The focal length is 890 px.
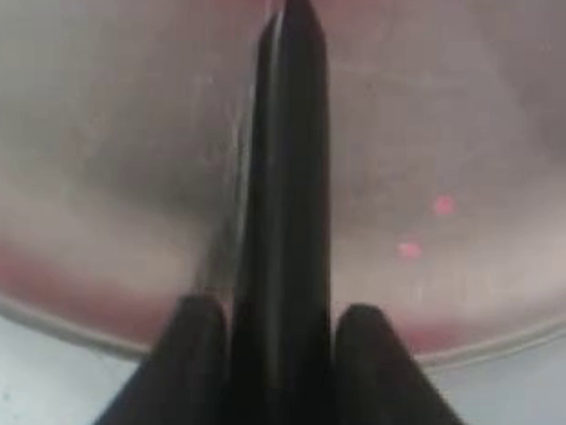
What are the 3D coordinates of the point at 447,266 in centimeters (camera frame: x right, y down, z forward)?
(3.4, 1.1, 18.4)

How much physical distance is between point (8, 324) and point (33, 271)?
23 millimetres

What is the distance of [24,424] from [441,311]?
9.1cm

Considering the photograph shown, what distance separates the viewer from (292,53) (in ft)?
0.406

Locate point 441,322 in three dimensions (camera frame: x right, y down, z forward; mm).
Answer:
(32, 22, 182)

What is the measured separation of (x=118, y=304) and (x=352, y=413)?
8.9 cm

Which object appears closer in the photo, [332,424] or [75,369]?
[332,424]

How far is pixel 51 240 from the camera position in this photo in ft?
0.579

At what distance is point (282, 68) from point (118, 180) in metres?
0.066

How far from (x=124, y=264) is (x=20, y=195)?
2.4 centimetres

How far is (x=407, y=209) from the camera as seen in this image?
0.184m

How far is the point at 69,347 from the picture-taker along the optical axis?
0.193m

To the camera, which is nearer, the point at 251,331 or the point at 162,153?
the point at 251,331

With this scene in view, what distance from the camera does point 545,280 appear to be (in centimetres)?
18.4

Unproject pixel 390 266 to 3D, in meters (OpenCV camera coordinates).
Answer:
(0.022, 0.011, 0.183)

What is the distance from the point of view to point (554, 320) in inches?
7.23

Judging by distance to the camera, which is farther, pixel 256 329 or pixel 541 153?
pixel 541 153

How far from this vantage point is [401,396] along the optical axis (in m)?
0.094

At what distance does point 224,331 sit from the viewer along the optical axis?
0.354ft

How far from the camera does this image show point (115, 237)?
177mm

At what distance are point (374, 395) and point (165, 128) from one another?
98 mm
